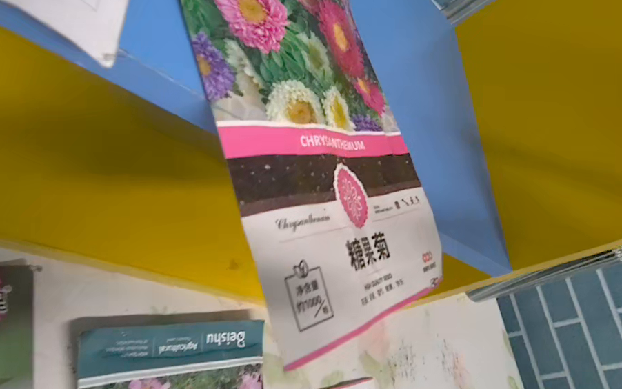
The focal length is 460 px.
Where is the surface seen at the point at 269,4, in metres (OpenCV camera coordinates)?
(-0.015, -0.065, 0.172)

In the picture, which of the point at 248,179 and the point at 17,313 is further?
the point at 17,313

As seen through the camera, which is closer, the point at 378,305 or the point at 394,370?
the point at 378,305

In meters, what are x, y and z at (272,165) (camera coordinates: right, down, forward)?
(-0.011, -0.008, 0.145)

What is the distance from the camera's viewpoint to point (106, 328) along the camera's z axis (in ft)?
0.772

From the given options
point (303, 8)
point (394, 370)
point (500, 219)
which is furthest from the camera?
point (394, 370)

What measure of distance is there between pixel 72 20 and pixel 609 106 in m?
0.293

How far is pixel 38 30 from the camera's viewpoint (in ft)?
0.359

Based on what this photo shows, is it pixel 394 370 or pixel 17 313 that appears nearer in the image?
pixel 17 313

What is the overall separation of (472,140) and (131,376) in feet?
0.810

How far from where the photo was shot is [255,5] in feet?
0.544

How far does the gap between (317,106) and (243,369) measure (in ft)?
0.573

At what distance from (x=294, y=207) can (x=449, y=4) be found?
700 mm

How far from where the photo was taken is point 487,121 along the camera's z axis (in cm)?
33.4

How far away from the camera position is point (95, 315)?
0.236 meters

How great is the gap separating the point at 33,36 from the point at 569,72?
30.6 centimetres

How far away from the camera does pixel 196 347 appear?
0.266 m

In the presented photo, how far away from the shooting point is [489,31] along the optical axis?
0.355 m

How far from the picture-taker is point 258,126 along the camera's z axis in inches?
5.74

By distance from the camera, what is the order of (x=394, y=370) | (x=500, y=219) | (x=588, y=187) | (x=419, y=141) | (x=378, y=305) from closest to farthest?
(x=378, y=305) < (x=419, y=141) < (x=588, y=187) < (x=500, y=219) < (x=394, y=370)

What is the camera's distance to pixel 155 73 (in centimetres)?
12.9

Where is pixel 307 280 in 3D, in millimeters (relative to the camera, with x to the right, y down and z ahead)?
(-1, 25, 141)

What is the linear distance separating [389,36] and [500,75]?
12.3cm
